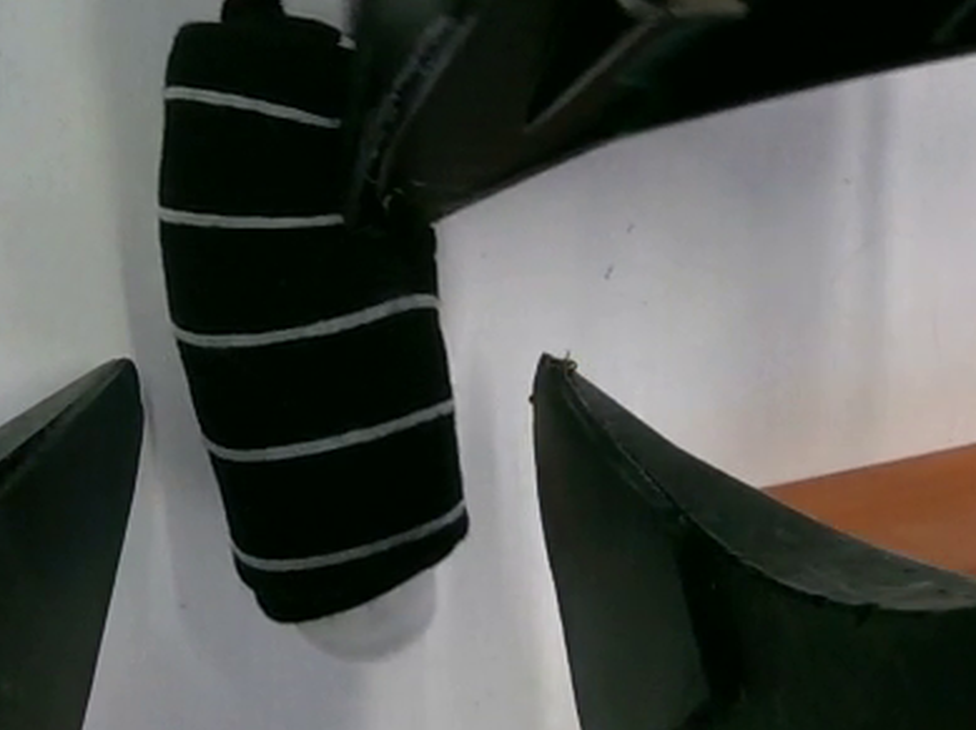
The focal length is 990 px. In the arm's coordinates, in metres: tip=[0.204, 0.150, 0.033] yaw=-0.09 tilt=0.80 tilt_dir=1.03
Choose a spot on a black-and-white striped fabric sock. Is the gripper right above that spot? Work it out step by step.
Black-and-white striped fabric sock: pixel (304, 312)
Spot straight below the gripper: (331, 385)
Gap right in the picture: about -0.005 m
Gap up in the picture: about 0.013 m
Picture right, in the arm's axes = (cos(yaw), sin(yaw)) = (cos(-0.09), sin(-0.09)) = (0.996, -0.090)
Picture up, in the arm's axes = (-sin(yaw), cos(yaw)) = (0.090, 0.996)
Move = gap right * picture right + gap up * picture up = -0.005 * (0.996, -0.090) + 0.013 * (0.090, 0.996) = (-0.004, 0.013) m
Goal = tip + move = (0.204, 0.150) + (-0.004, 0.013) = (0.200, 0.163) m
Distance to move = sqrt((-0.004)^2 + 0.013^2) = 0.014 m
Lined up (within 0.02 m)? 0.014 < 0.02, so yes
